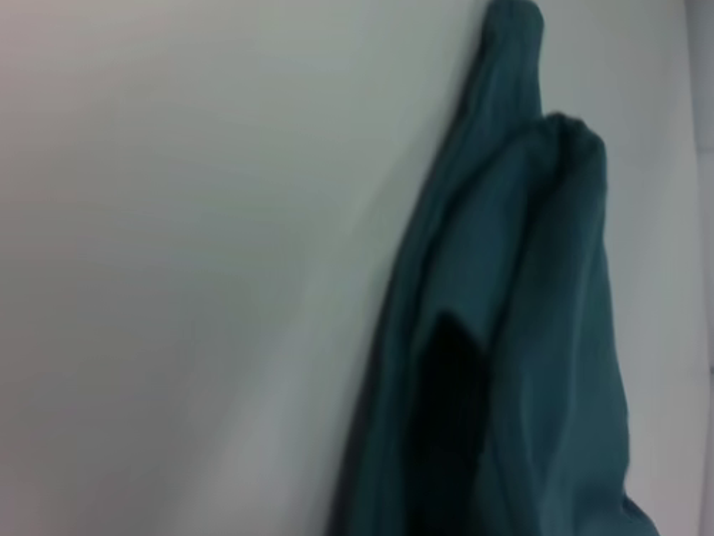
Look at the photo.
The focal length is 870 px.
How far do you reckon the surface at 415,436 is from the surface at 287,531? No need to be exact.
Roughly 2 in in a straight line.
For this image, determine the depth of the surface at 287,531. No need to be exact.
The surface at 287,531 sits about 7 in away.
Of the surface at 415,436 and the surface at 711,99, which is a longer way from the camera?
The surface at 711,99 is the farther one.
